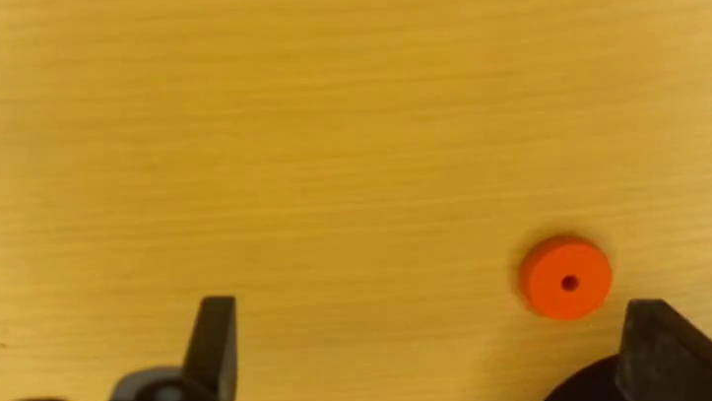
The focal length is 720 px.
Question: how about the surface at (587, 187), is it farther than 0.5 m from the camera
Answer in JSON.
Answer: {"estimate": false}

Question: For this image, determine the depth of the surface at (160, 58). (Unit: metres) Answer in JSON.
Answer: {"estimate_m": 0.282}

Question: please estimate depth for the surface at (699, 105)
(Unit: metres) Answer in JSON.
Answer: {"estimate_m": 0.303}

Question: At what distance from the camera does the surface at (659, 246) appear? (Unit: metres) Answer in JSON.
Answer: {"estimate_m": 0.320}

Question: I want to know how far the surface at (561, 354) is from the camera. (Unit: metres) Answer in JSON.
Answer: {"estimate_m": 0.333}

